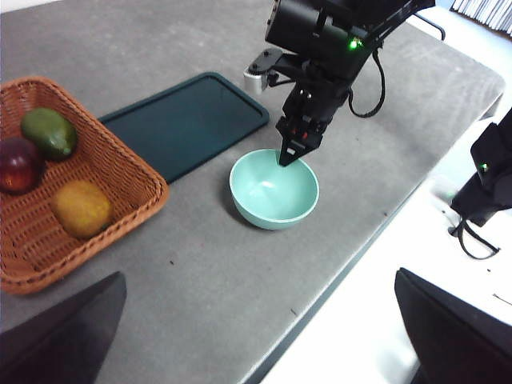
camera-to-plate distance (meters) = 0.597
length (the green fruit) (meters) = 0.075
width (the green fruit) (meters) = 0.049
the orange fruit z distance from camera (meters) = 0.406
